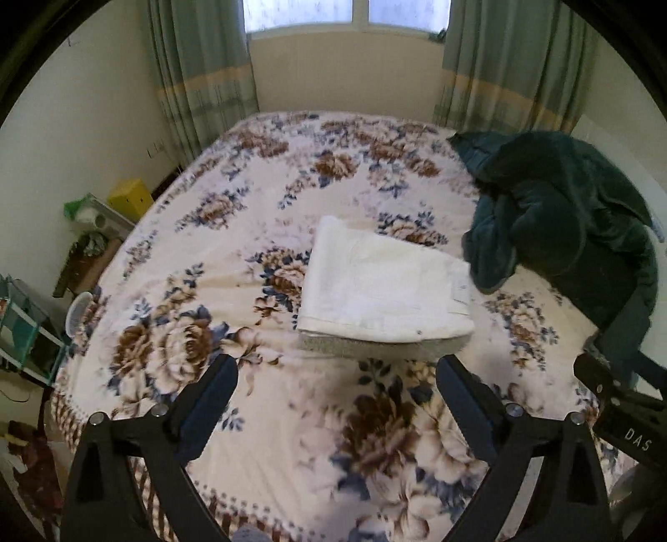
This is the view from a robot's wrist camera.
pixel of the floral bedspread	(234, 217)
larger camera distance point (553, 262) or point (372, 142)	point (372, 142)
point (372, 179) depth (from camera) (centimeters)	73.5
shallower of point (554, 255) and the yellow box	point (554, 255)
